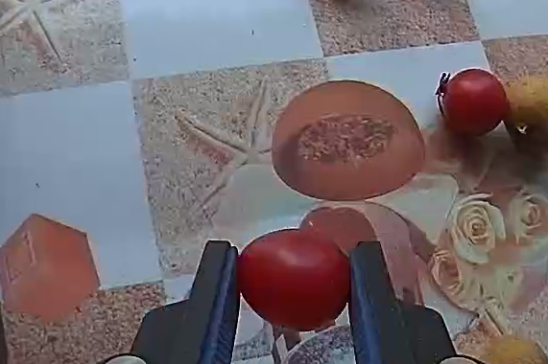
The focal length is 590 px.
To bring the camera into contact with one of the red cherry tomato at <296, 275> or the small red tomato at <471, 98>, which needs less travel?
The red cherry tomato
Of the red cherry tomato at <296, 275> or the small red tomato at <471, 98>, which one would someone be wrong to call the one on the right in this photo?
The red cherry tomato
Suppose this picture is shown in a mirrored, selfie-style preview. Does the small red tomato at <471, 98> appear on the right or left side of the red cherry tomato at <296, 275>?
Left
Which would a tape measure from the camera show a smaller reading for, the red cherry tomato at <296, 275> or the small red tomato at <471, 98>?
The red cherry tomato
